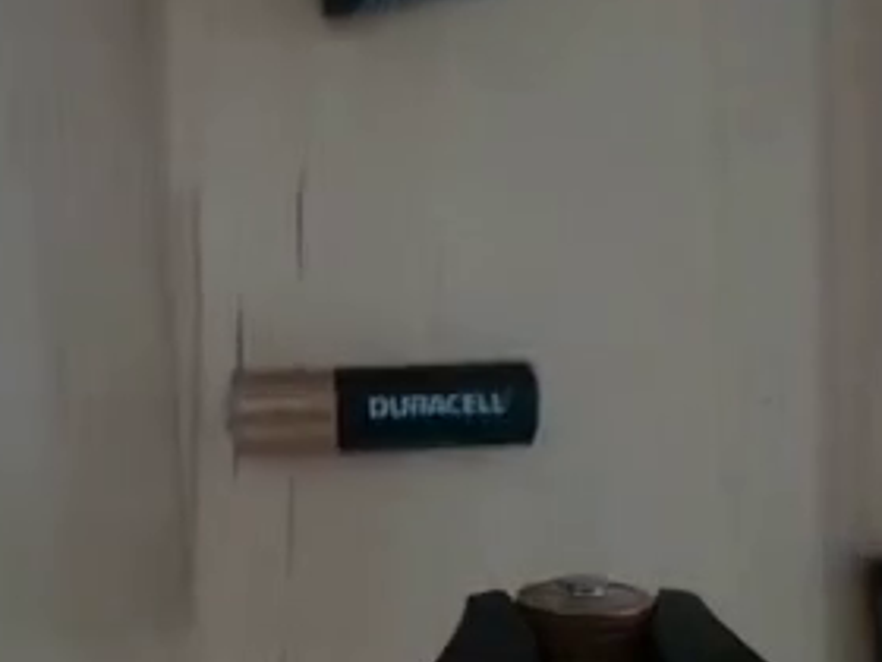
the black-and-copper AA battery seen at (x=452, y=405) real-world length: 0.047 m.
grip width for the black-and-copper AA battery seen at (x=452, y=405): 0.013 m.
